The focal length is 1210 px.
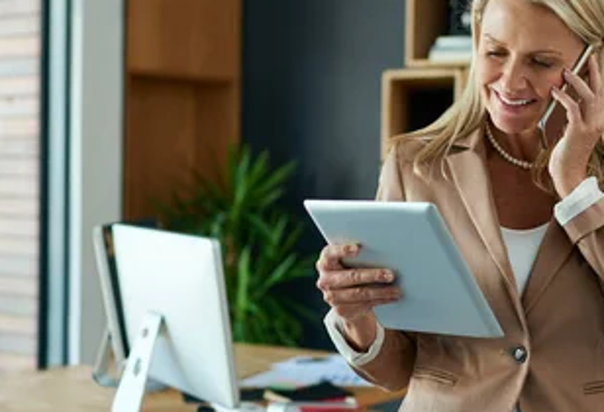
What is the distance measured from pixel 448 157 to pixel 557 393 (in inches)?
12.4

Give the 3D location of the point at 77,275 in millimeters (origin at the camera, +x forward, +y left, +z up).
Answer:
(4816, 882, -275)

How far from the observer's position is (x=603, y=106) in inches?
52.8

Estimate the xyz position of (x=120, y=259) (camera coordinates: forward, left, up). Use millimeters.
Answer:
(2795, 414, -124)

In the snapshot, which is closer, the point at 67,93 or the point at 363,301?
the point at 363,301

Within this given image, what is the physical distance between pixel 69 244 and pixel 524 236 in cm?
365

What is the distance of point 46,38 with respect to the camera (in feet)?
16.0

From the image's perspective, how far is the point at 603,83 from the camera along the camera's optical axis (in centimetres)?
136

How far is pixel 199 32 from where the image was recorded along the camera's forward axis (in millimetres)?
5331

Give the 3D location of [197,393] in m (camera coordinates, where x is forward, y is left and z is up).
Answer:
(2.61, 0.23, -0.40)

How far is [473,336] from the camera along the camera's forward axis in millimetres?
1393

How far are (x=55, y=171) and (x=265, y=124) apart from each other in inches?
41.9

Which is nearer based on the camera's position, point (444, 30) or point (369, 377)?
point (369, 377)

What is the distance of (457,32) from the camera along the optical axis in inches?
186

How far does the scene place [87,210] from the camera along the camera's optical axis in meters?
4.86

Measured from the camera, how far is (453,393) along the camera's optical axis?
55.4 inches

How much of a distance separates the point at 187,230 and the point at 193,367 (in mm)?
2576

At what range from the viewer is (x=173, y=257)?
2537mm

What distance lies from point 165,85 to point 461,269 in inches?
168

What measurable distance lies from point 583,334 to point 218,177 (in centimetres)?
414

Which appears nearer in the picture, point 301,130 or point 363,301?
point 363,301
